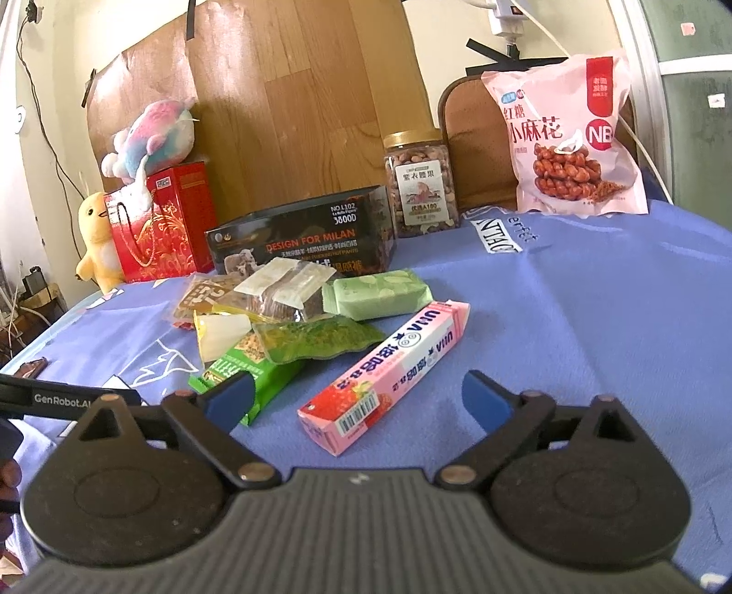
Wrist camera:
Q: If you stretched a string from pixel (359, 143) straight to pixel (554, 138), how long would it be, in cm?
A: 31.6
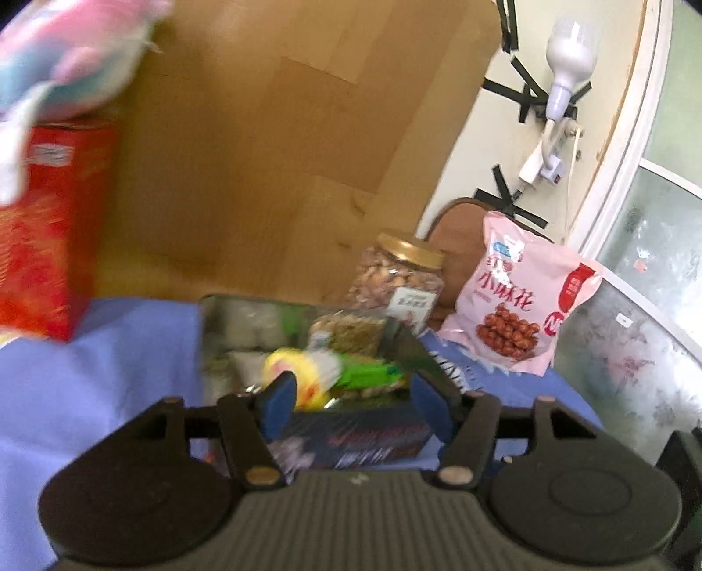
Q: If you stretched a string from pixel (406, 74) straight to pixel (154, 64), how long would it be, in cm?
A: 28.9
